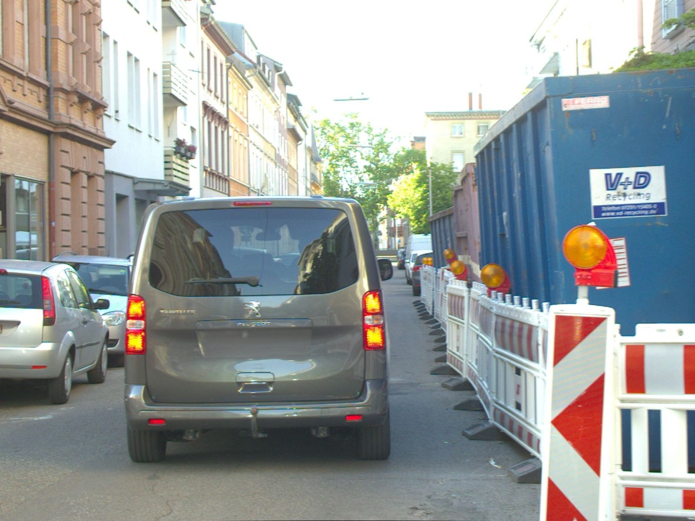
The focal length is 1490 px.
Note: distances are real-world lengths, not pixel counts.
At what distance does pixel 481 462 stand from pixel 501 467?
0.26 m

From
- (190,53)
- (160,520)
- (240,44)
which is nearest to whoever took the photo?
(160,520)

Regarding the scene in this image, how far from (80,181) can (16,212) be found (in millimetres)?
3784

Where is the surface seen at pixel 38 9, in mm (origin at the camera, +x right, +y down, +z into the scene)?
(-6062, -4879, 29102)

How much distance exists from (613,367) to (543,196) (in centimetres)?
353

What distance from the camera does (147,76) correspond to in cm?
4198

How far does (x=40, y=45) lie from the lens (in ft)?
98.8

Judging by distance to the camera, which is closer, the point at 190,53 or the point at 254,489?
the point at 254,489

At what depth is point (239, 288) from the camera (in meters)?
9.74

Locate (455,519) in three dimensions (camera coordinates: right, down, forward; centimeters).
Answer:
(61, 146, 842)

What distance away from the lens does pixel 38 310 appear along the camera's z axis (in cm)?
1495

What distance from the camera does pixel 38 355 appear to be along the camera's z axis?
14.9 m

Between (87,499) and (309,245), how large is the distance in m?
2.17

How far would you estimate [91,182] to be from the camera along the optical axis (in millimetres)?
33204

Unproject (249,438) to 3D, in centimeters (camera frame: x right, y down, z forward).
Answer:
(-64, 116, 975)

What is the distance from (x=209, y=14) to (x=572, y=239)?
49.6 metres

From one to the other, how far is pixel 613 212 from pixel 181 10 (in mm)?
40833

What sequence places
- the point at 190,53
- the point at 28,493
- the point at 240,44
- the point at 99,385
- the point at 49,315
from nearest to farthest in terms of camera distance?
the point at 28,493 < the point at 49,315 < the point at 99,385 < the point at 190,53 < the point at 240,44

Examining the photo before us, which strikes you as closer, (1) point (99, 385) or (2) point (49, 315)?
(2) point (49, 315)

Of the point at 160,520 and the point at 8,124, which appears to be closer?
the point at 160,520

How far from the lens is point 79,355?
1562cm

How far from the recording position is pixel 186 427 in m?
9.70

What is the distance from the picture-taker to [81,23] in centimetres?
3186
